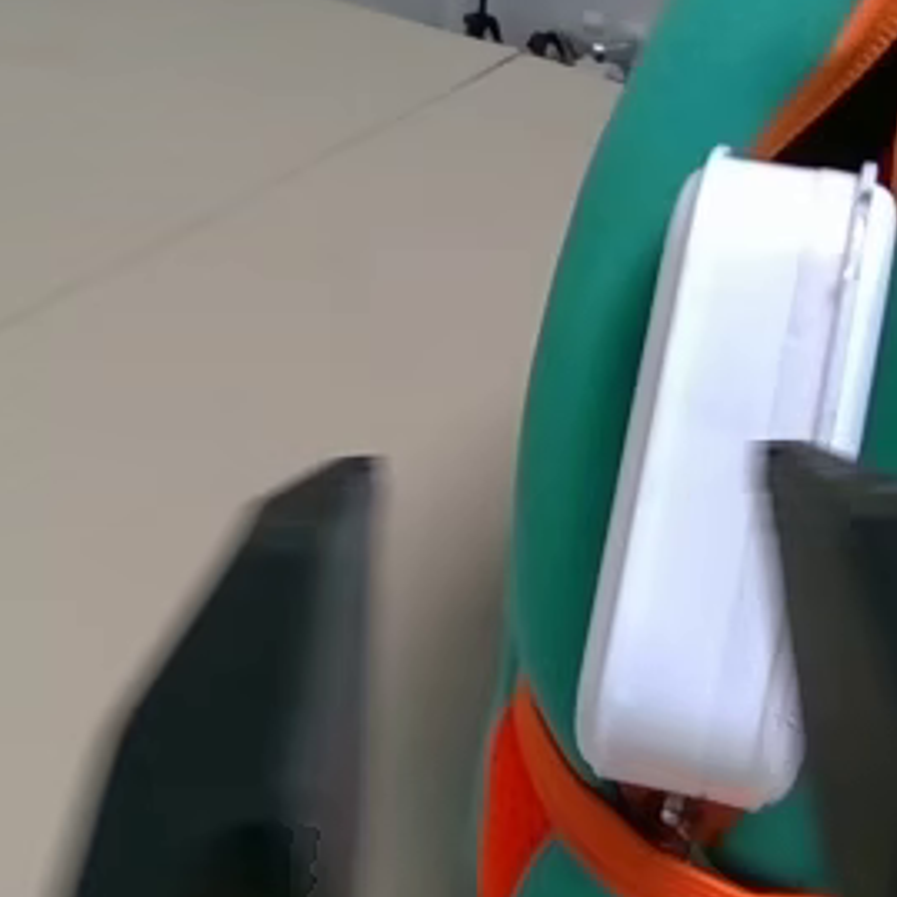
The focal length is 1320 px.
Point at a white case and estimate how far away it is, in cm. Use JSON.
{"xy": [778, 258], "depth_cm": 17.1}
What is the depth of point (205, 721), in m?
0.087
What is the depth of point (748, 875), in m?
0.214
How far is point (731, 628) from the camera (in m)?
0.174
